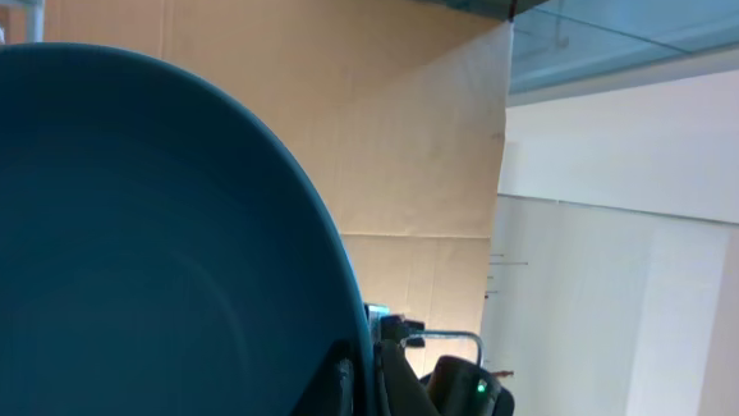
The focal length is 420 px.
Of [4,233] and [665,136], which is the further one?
[665,136]

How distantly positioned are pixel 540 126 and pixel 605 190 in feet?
1.647

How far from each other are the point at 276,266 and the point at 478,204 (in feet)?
2.286

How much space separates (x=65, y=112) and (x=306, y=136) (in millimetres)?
554

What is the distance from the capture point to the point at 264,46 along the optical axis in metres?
0.634

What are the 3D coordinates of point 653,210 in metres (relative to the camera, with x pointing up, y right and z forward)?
(-0.012, 1.323, 1.920)

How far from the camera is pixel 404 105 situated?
0.716 meters

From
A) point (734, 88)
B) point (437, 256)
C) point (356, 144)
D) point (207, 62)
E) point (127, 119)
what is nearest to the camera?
point (127, 119)

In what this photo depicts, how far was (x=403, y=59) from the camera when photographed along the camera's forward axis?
2.316 ft

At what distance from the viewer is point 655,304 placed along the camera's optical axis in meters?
1.978

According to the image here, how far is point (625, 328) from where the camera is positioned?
84.19 inches

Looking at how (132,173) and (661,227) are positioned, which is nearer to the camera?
(132,173)

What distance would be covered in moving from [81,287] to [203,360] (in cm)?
5.1

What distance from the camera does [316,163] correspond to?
0.680 metres

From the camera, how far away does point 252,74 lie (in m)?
0.635

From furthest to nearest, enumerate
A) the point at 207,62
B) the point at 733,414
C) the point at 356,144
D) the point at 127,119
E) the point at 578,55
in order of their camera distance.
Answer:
the point at 733,414 > the point at 578,55 > the point at 356,144 > the point at 207,62 > the point at 127,119

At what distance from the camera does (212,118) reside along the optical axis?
115 millimetres

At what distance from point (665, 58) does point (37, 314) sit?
1.384m

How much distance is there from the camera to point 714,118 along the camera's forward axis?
5.029 feet

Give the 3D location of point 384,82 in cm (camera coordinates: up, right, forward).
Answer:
(21.0, 2.5, 70.1)

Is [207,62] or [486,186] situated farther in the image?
[486,186]

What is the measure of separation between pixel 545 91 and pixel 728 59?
0.558m

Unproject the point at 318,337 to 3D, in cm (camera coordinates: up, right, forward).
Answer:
(-3.9, -1.5, 12.4)
